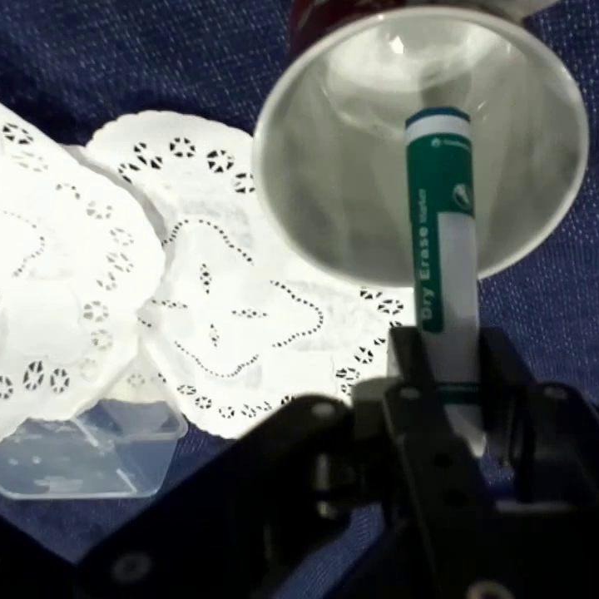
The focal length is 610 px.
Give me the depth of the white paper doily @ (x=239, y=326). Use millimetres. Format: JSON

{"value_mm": 358}

